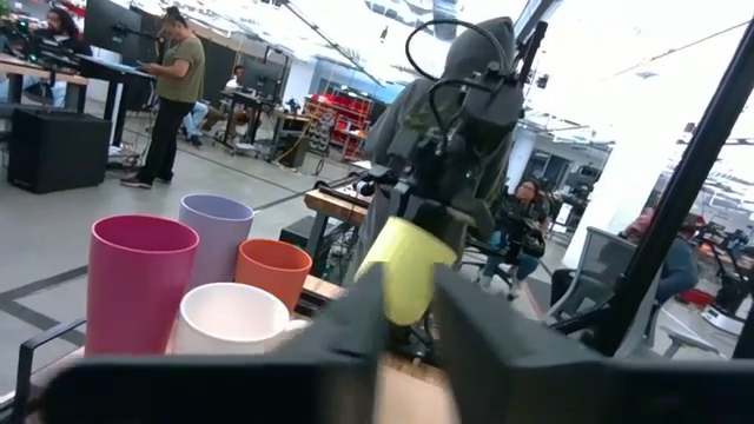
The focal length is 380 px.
For 'the gripper does not have the lavender plastic tumbler at [224, 227] on its ___ side' to be accurate in the camera view, which word goes in the blank, left or right? Return JSON.
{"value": "right"}
Of left or right, which half of the picture contains the lavender plastic tumbler at [224, 227]? Return JSON.
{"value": "left"}
